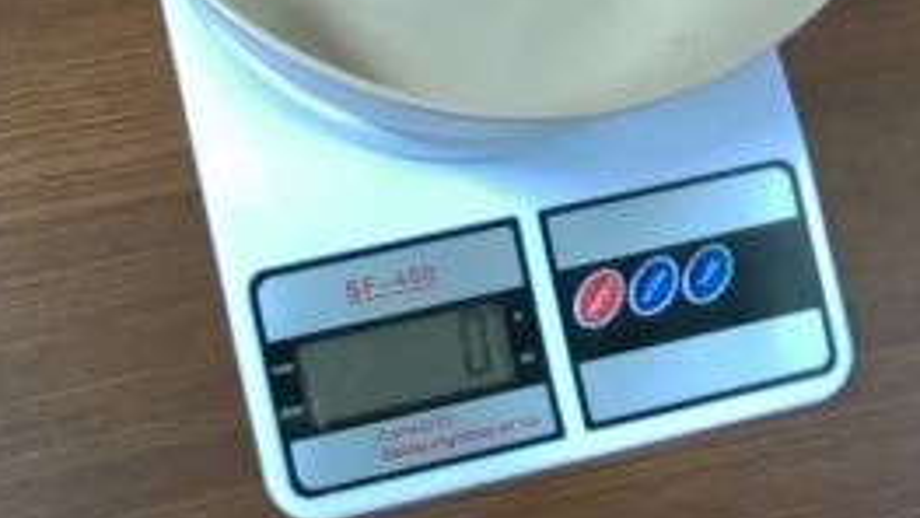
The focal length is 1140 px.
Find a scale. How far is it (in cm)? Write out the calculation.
Pixel: (526, 313)
Endpoints: (219, 250), (795, 120)
Apparent size = √((795 - 219)² + (250 - 120)²) = 590 px
Physical size ≈ 14.9 cm
Depth = focal length × physical size / apparent size = 1140 × 14.9 / 590 = 28.8 cm
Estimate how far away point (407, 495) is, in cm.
27.4
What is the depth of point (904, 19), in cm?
32.2
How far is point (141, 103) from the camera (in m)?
0.301
